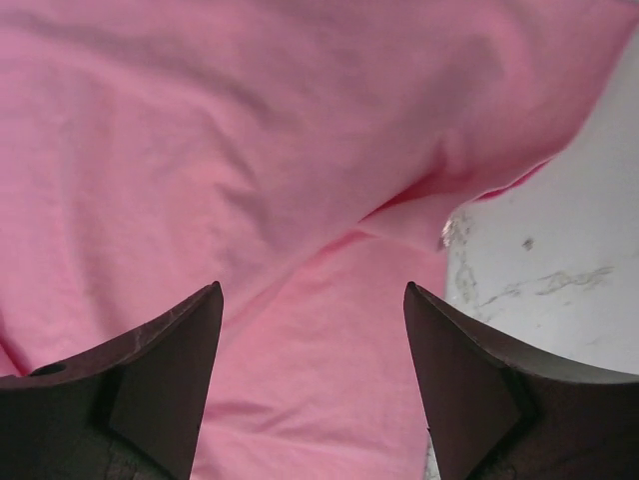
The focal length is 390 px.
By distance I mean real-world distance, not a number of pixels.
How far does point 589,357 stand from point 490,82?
169mm

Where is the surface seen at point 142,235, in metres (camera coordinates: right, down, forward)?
(-0.122, -0.004, 0.269)

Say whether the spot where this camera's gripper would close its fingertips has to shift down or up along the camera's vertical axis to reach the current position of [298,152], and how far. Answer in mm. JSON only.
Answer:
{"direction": "up", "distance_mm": 74}

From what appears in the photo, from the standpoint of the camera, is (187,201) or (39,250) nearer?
(187,201)

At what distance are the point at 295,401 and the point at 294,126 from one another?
187mm

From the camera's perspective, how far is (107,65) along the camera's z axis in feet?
0.809

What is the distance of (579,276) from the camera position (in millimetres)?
219

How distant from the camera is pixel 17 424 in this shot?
0.050 metres

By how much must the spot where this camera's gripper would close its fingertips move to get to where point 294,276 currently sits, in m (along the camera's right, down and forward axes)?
(-0.013, 0.002, 0.105)

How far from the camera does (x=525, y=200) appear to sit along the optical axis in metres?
0.216

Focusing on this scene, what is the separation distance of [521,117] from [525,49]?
34mm

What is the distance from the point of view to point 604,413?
48 mm

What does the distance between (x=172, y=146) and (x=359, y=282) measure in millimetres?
148

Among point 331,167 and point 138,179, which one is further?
point 138,179

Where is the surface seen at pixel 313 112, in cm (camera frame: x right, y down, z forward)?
(-0.3, -7.5, 22.8)

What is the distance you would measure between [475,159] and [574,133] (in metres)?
0.050

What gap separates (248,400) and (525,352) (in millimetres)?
240

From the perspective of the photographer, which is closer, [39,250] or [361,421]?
[361,421]

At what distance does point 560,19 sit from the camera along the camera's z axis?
19.4cm

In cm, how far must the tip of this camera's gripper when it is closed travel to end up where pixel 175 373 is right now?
6.1

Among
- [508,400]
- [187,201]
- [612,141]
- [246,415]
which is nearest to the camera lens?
[508,400]

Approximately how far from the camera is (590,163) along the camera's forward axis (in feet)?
0.674

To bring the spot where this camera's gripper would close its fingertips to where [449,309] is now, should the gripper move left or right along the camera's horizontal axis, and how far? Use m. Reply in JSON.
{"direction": "right", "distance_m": 0.041}

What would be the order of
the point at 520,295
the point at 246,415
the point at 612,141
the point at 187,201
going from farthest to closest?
the point at 246,415 > the point at 187,201 > the point at 520,295 > the point at 612,141

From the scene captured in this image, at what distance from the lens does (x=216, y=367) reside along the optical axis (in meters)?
0.282

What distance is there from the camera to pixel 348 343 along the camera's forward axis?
25.7cm

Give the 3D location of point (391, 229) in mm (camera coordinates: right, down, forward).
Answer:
(44, -7, 235)
